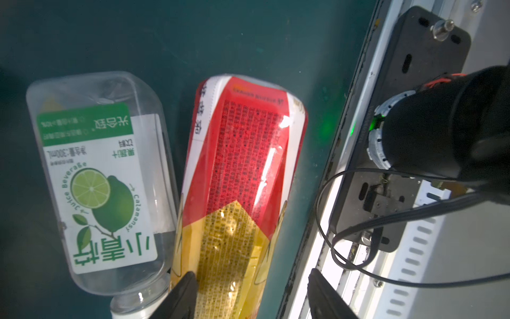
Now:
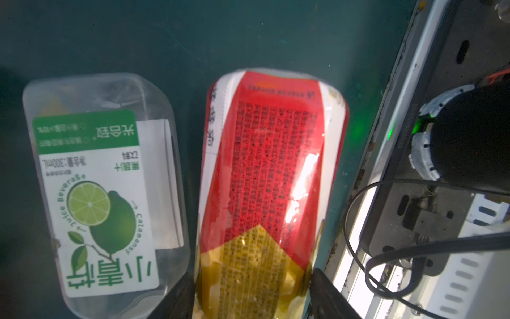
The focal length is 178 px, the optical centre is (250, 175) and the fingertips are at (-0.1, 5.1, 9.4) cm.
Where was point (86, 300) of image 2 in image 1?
[92, 275]
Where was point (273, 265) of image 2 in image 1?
[246, 233]
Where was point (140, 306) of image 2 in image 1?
[140, 278]
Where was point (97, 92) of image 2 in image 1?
[93, 90]
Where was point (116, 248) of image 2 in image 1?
[117, 227]
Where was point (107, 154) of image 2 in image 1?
[105, 143]
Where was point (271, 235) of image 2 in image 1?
[245, 209]
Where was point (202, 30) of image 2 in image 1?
[187, 37]
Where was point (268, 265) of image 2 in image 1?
[242, 233]
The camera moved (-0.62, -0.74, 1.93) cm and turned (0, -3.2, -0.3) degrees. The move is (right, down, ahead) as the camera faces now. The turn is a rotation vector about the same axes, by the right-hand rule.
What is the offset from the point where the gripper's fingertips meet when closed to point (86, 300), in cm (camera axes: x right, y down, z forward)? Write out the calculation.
Match in image 1: (92, 275)
Lens distortion: small
Without the rotation = (92, 275) rotated by (0, 3.2, 0.3) degrees = (108, 270)
Disparity in y = 270 - 300 = -30 px
Pixels from centre = 270 - 175 = 95 px
Depth = (focal length * move down - pixels from centre * move ahead) / disparity = (178 * (-0.74) - 95 * 1.93) / (-30) = (-131.72 - 183.35) / (-30) = -315.07 / (-30) = 10.5 cm
Right of the camera: about -9.8 cm
Down from the camera: about 6.9 cm
Offset = (right, down, depth) - fingertips = (-9.8, 6.9, 10.5) - (-0.1, 5.1, 9.4) = (-9.7, 1.8, 1.1) cm
Between the fingers? no
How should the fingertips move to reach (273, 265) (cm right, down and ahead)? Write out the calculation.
Match in image 1: (246, 233)
Lens distortion: small
Without the rotation = (246, 233) rotated by (0, 3.2, 0.3) degrees = (256, 233)
Disparity in y = 233 - 265 = -32 px
Pixels from centre = 233 - 175 = 58 px
Depth = (focal length * move down - pixels from centre * move ahead) / disparity = (178 * (-0.74) - 58 * 1.93) / (-32) = (-131.72 - 111.94) / (-32) = -243.66 / (-32) = 7.6 cm
Right of the camera: about 1.0 cm
Down from the camera: about 3.6 cm
Offset = (right, down, depth) - fingertips = (1.0, 3.6, 7.6) - (-0.1, 5.1, 9.4) = (1.1, -1.5, -1.8) cm
Between the fingers? no
